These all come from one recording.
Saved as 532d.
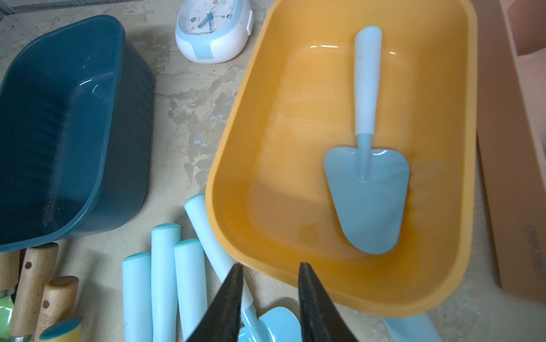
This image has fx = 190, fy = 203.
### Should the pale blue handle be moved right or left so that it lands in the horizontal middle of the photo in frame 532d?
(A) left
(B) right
(A) left

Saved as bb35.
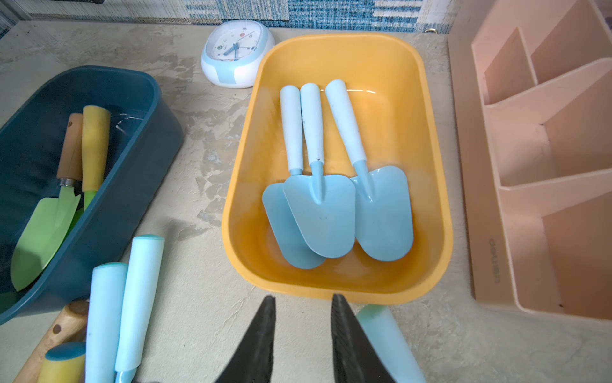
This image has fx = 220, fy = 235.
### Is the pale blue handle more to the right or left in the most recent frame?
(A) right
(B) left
(B) left

